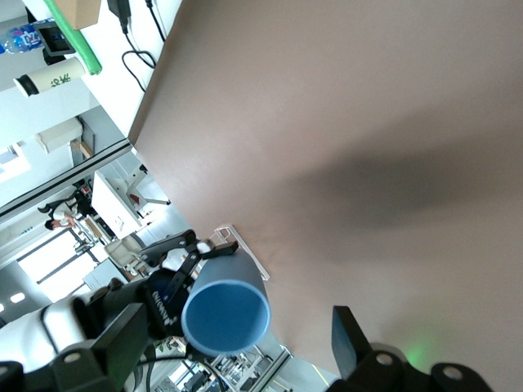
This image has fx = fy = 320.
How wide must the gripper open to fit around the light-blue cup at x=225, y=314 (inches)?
3.2
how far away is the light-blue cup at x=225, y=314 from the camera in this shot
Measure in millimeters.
338
